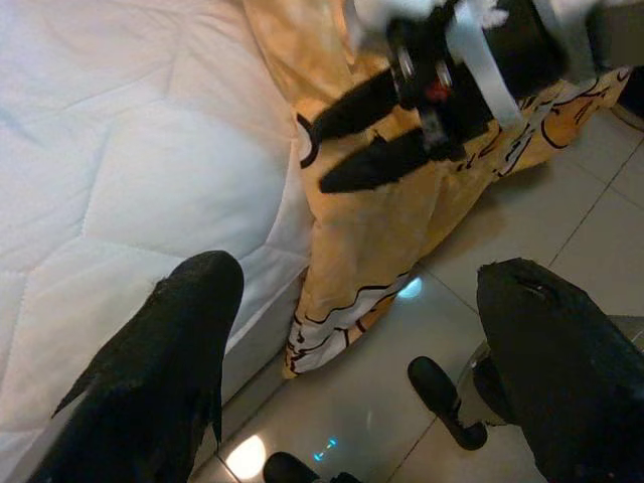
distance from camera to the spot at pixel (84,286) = 23 cm
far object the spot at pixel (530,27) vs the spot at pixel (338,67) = the spot at pixel (338,67)
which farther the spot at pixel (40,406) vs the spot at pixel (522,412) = the spot at pixel (40,406)
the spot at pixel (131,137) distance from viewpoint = 26 cm
